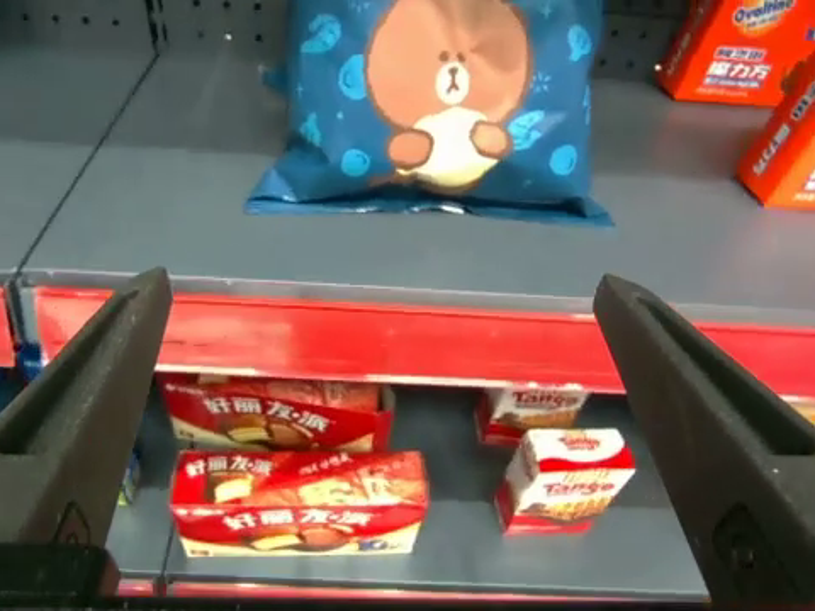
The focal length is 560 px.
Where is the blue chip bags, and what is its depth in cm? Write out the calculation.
Pixel: (427, 85)
Edges: (289, 112), (590, 112)
Apparent size = 590 - 289 = 301 px
Real size ~ 18.4 cm
Depth = focal length * real size / apparent size = 560 * 18.4 / 301 = 34.2 cm
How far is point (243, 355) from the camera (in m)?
0.299
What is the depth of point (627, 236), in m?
0.337
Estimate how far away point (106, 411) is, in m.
0.087
